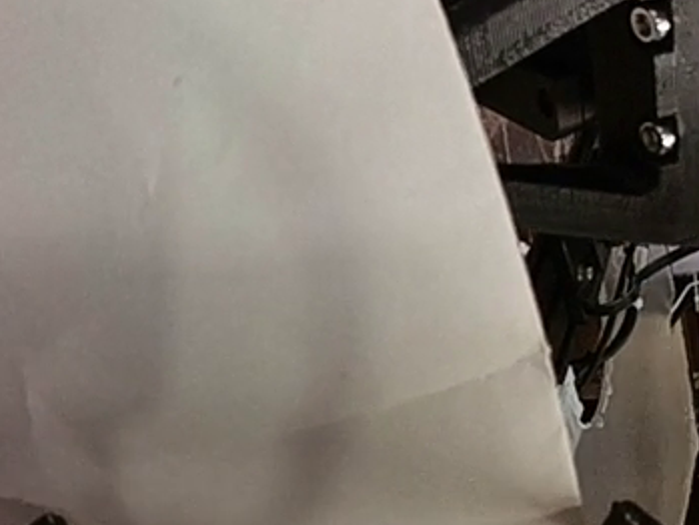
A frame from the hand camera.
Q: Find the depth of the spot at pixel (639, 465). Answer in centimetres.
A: 53.1
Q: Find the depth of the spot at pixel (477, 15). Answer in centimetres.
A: 10.2
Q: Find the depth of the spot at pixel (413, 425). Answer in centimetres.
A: 10.3
